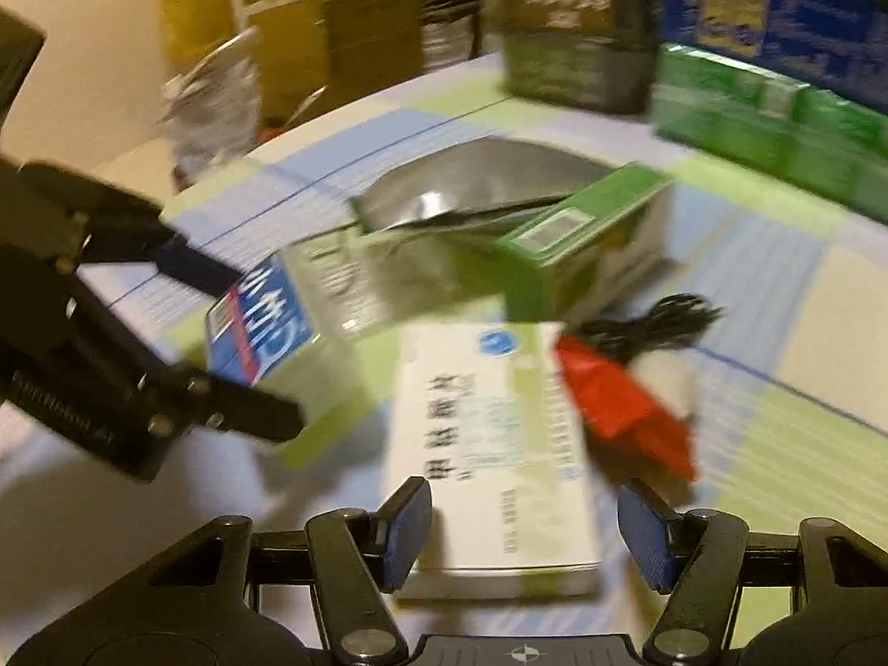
- What's the depth to the red packet @ <618, 410>? In mm, please. Digits only.
= 188
- How far does the red packet @ <618, 410> extend at its longest? In mm, please. Digits only.
= 72
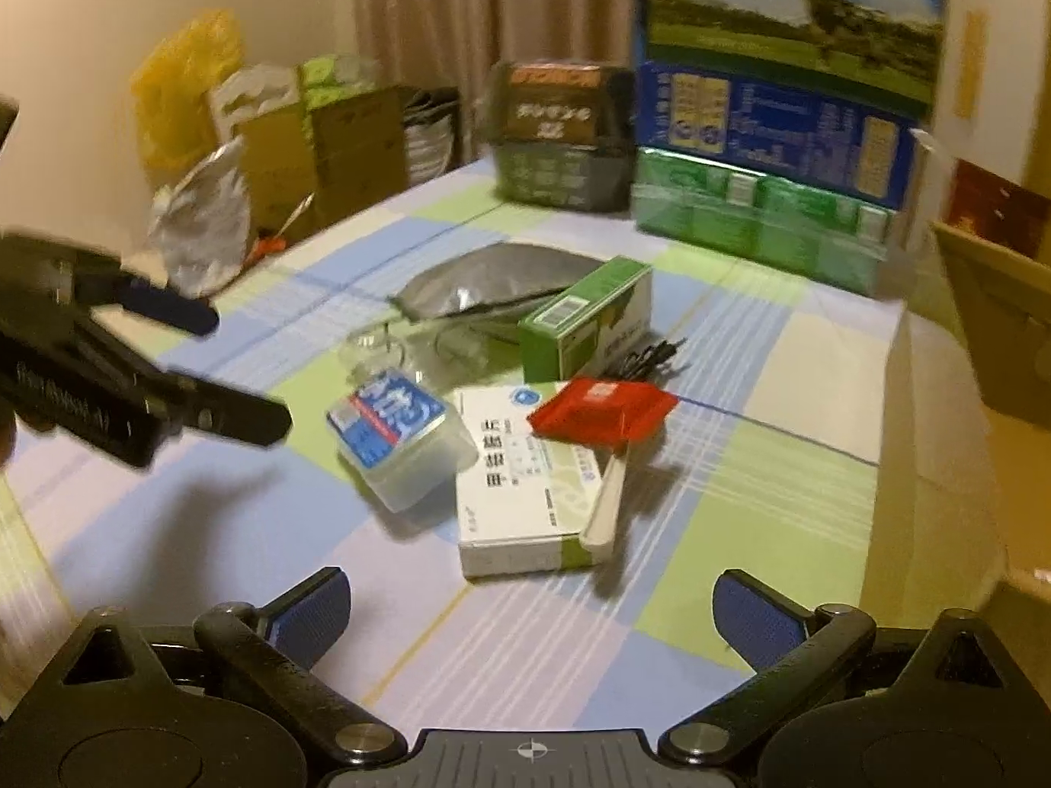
- What's the depth to the cardboard box @ <598, 321>? In mm, please. Digits only.
= 357
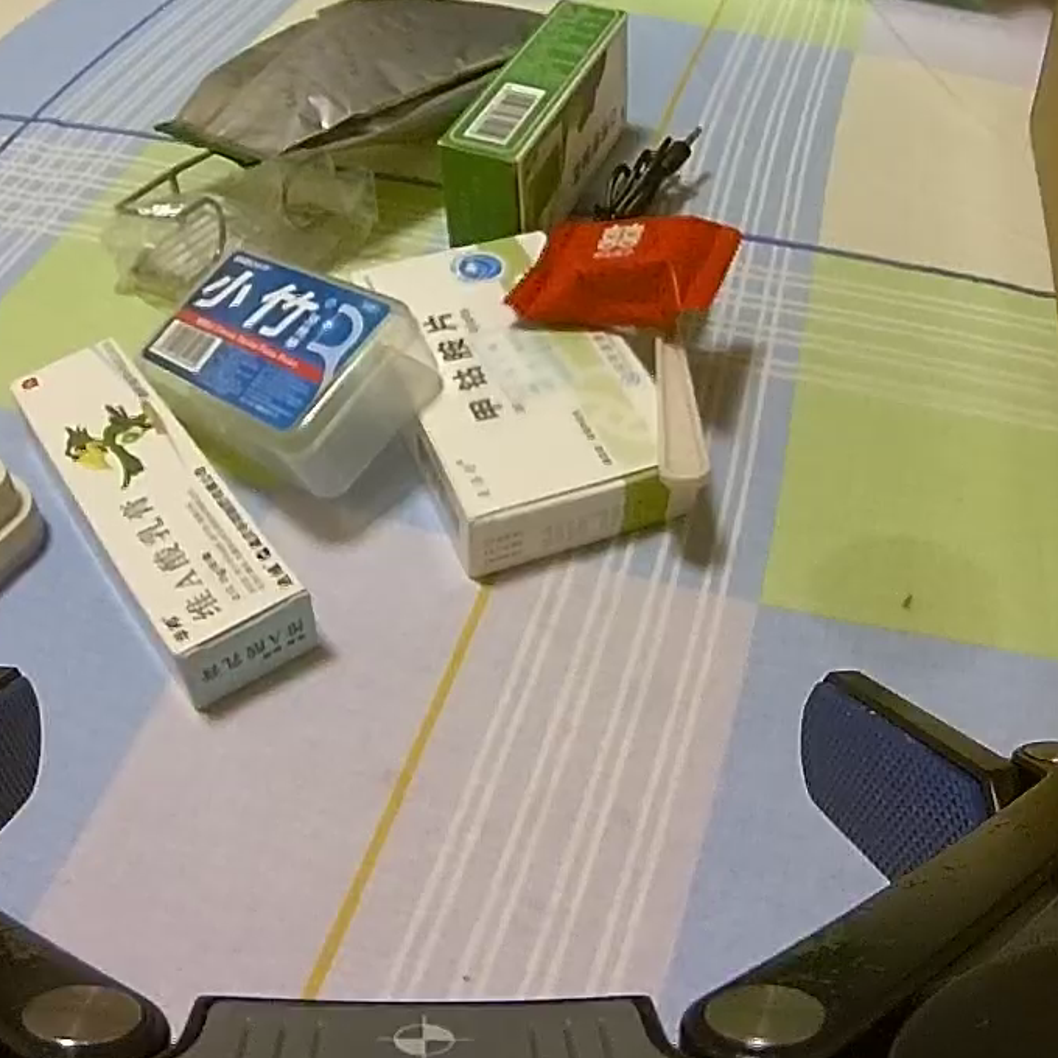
- What's the depth to the red packet @ <610, 269>? In mm, please. Digits only.
= 354
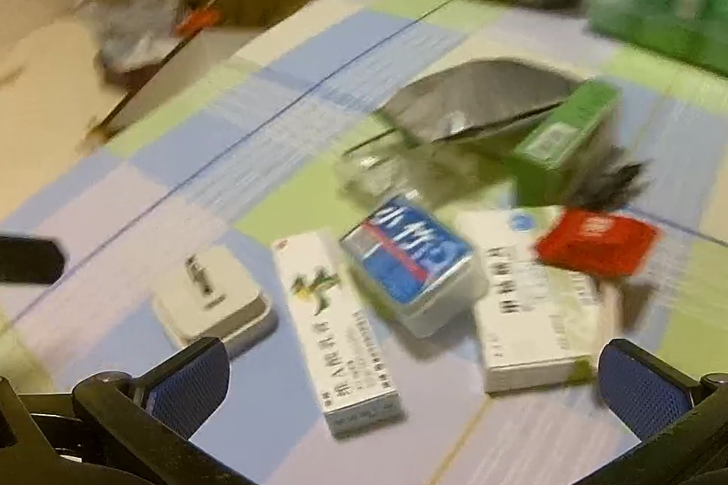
- What's the depth to the red packet @ <606, 246>? In mm, please. Digits only.
= 309
